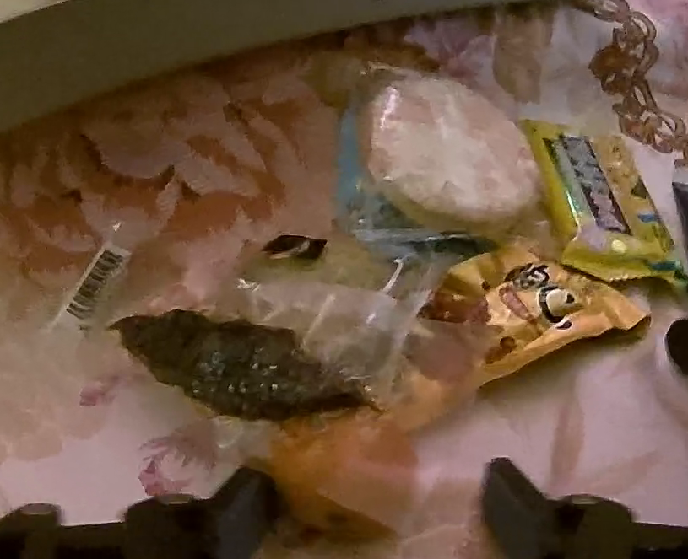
farther of the surface at (x=58, y=288) and the surface at (x=281, y=182): The surface at (x=281, y=182)
3D dist the surface at (x=92, y=362) to the surface at (x=281, y=182): 10.2cm
camera-to-surface at (x=338, y=469) distance: 13.9cm
Distance (the surface at (x=605, y=271), the surface at (x=625, y=32)): 16.8cm
estimated 3D distance, the surface at (x=140, y=147) to the surface at (x=338, y=469): 15.2cm
the surface at (x=92, y=362) depth: 19.6cm
foreground pick, the surface at (x=605, y=271) vs the surface at (x=625, y=32): The surface at (x=605, y=271)
